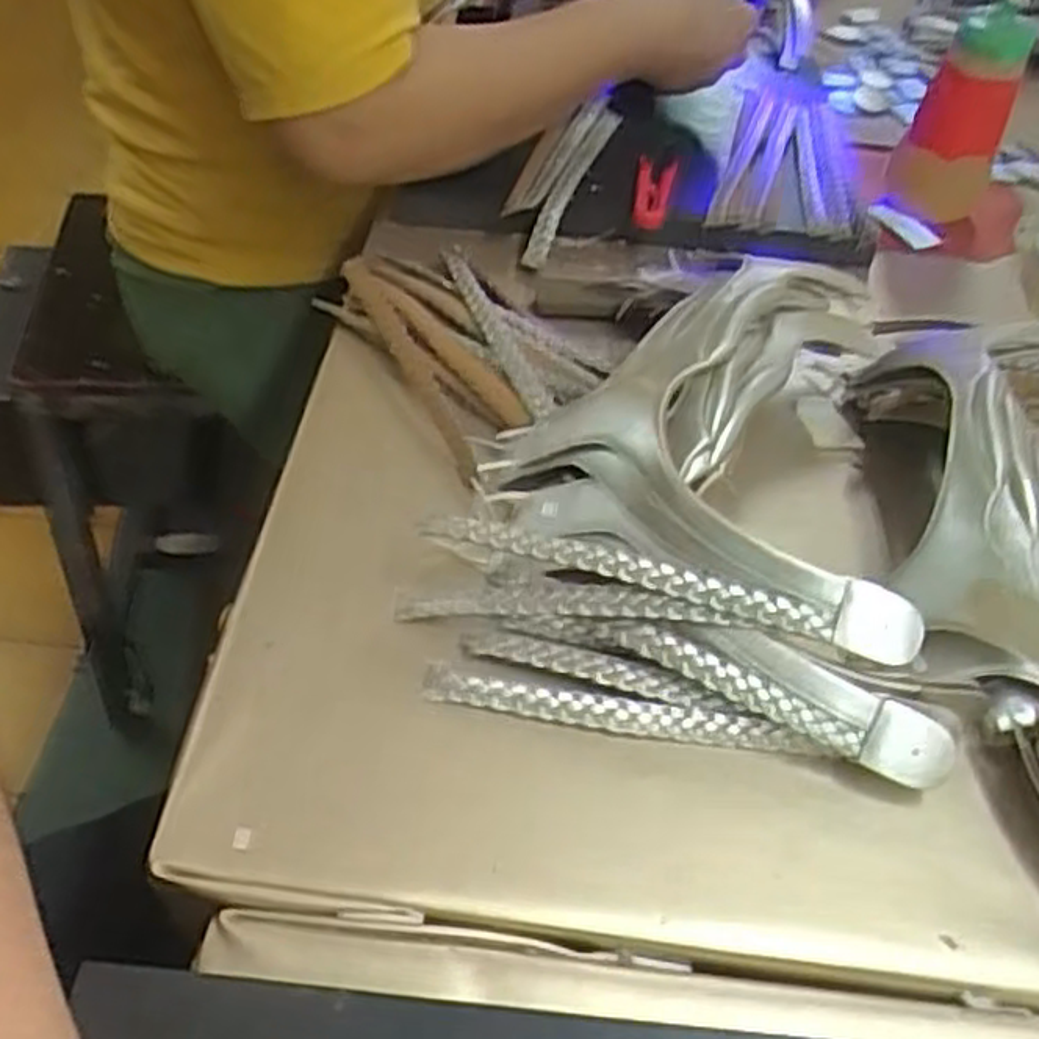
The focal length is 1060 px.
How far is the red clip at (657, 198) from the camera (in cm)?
66.1
